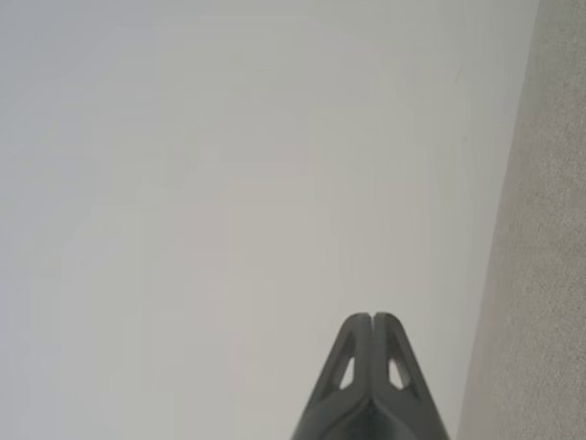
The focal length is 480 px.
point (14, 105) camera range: 56.3 centimetres
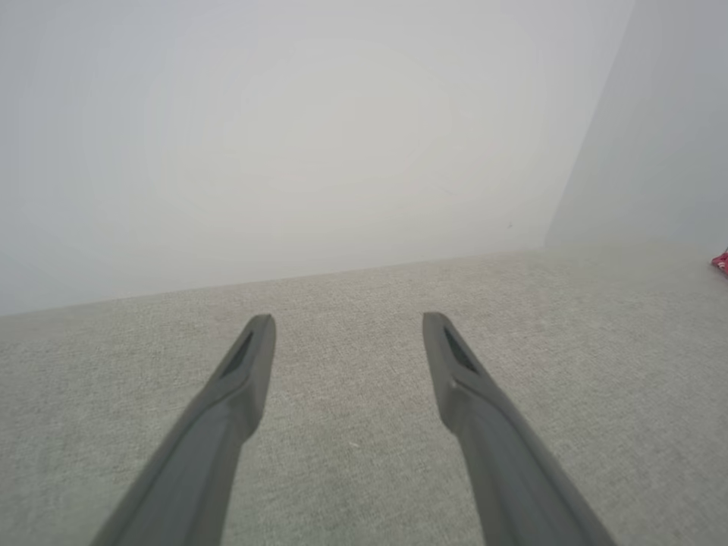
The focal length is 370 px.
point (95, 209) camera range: 35.5 centimetres
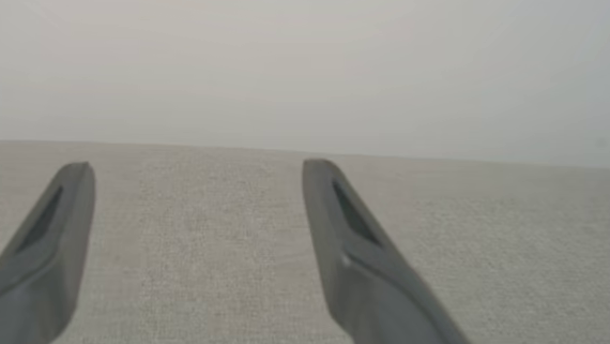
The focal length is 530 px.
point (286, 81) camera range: 62.2 centimetres
